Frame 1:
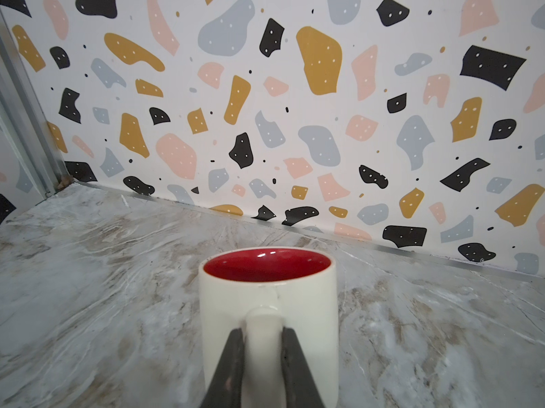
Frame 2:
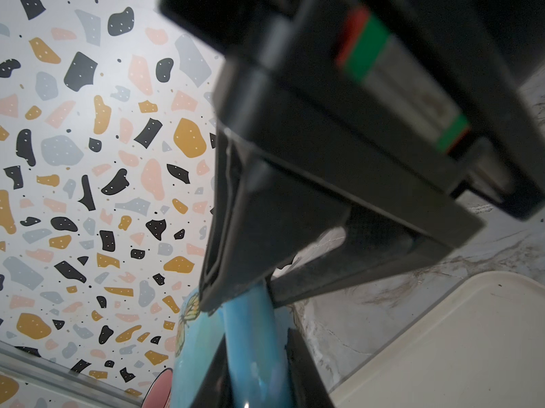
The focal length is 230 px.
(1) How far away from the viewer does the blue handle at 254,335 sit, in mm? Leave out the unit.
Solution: 76
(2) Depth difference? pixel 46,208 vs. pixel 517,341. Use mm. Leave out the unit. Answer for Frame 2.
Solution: 197
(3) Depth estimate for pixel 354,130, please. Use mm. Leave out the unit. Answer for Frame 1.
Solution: 270
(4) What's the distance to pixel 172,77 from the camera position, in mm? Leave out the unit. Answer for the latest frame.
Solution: 401
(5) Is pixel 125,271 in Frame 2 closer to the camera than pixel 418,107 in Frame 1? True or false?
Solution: false
